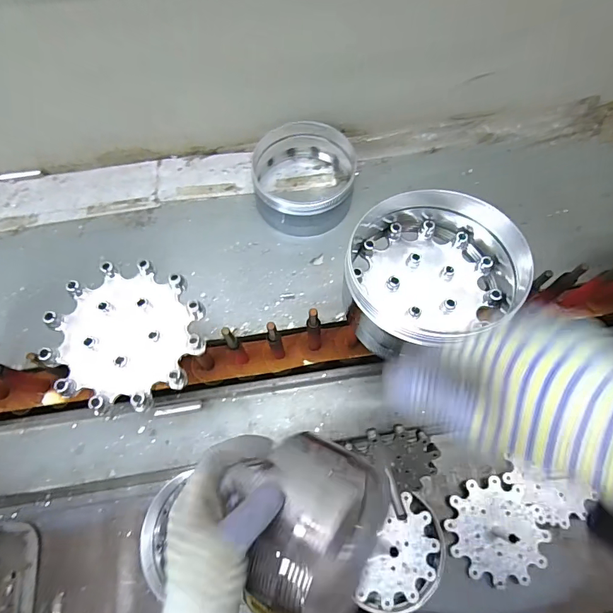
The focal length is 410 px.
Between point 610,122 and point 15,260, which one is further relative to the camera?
point 610,122

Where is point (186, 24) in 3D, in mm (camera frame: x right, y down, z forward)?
(-171, -401, 588)

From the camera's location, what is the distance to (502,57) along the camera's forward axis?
78.9 centimetres

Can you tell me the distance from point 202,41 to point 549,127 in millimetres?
613

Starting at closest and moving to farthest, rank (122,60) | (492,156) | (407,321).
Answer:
(407,321)
(122,60)
(492,156)

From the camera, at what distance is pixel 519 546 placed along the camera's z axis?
61.6 cm

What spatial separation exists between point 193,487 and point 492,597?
535 millimetres

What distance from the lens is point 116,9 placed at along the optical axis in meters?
0.545

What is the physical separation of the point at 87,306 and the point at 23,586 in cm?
49.5

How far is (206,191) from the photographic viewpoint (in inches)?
26.97

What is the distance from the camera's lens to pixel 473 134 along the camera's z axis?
73.5 cm

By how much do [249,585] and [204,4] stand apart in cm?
70.1

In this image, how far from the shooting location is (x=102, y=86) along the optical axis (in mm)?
609

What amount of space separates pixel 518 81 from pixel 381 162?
353 mm

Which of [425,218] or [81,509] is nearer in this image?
[425,218]

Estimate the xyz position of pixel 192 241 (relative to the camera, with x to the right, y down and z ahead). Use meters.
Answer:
(-0.178, -0.101, 0.647)

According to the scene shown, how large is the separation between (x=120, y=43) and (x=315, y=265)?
0.410 meters

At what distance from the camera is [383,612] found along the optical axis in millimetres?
552

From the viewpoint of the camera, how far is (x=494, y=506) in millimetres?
641

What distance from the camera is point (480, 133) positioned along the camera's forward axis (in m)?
0.735

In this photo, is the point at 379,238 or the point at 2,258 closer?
the point at 379,238

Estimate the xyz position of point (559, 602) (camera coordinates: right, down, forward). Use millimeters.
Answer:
(364, 426, 594)

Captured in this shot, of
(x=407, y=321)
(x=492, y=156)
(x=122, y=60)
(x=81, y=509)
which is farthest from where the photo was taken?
(x=492, y=156)
